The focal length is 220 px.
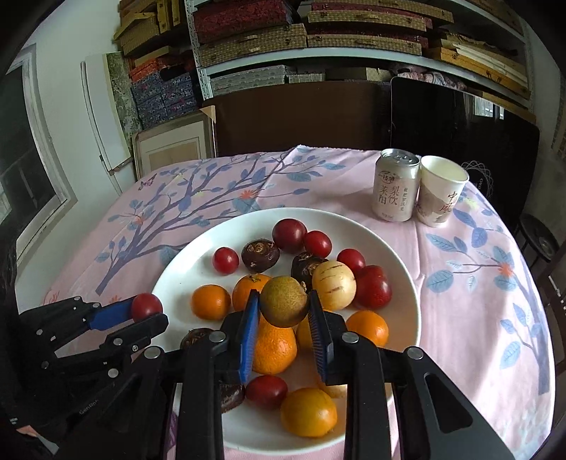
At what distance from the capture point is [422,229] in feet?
0.852

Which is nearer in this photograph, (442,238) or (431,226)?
(442,238)

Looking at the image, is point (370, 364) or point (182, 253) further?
point (182, 253)

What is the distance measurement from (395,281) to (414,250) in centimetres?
8.2

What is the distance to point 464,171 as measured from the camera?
0.693 ft

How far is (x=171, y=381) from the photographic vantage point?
62 millimetres

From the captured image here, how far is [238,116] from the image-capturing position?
3.181ft

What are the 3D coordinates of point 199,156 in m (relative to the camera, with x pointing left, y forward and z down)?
(0.464, 1.061, -0.462)

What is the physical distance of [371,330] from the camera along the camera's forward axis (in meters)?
0.145

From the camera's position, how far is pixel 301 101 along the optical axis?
0.865 m

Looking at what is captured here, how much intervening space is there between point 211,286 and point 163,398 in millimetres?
145

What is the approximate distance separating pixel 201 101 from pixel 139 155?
552 mm

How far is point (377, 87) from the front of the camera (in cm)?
73.5

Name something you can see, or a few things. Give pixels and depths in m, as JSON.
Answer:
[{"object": "brownish-green fruit", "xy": [283, 301], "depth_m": 0.108}, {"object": "white plate", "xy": [406, 283], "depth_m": 0.176}]

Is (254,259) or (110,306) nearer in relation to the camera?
(110,306)

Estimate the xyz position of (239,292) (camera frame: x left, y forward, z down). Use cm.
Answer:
(3.9, 18.3, 4.5)

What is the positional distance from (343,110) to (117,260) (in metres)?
1.010

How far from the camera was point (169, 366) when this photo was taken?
65 millimetres
